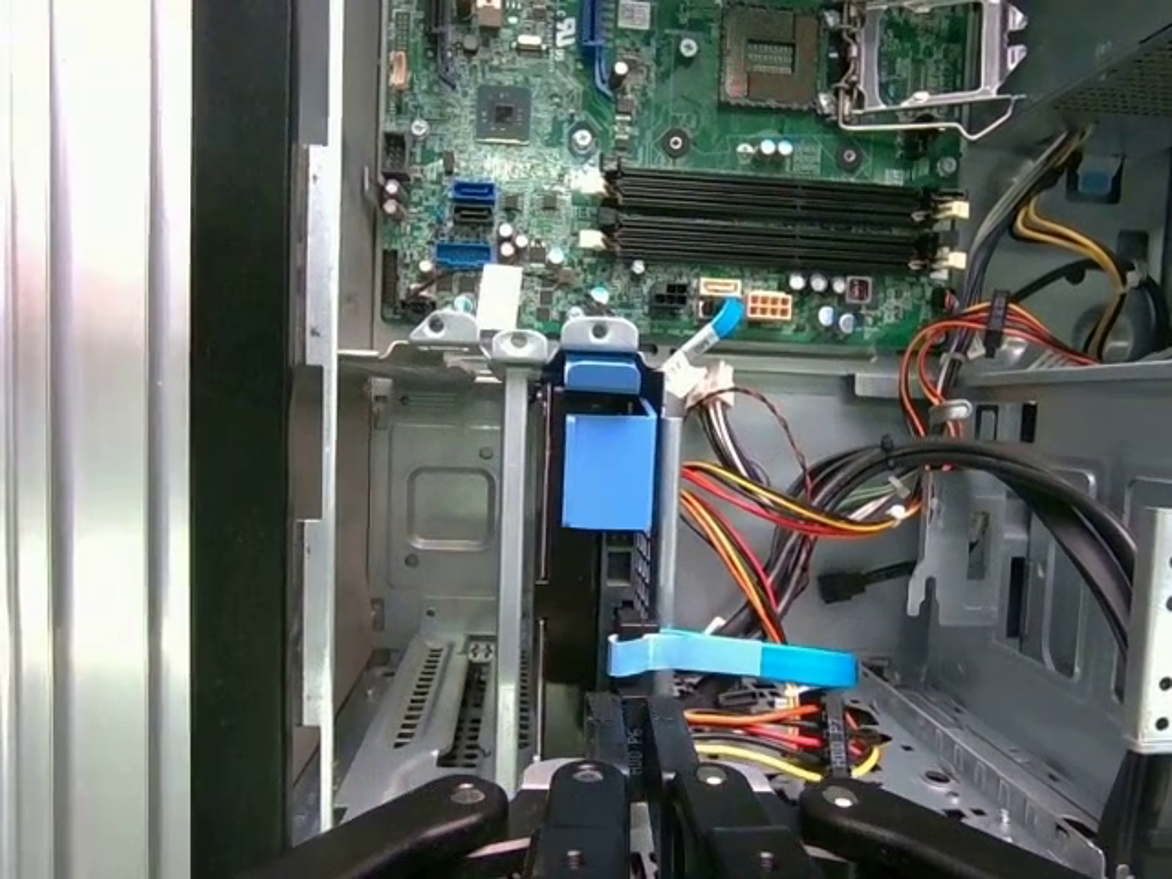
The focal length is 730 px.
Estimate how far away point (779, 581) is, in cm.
26.3
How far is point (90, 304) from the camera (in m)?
0.305
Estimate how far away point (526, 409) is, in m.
0.166
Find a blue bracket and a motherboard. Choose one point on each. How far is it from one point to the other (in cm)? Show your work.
Blue bracket: at (669, 651), depth: about 16.1 cm
Motherboard: at (645, 154), depth: about 30.0 cm
Difference in the image plane: about 16.7 cm
Depth difference = 30.0 - 16.1 = 13.9 cm
Straight-line distance = sqrt(difference in the image plane^2 + depth difference^2) = sqrt(16.7^2 + 13.9^2) = 21.7 cm
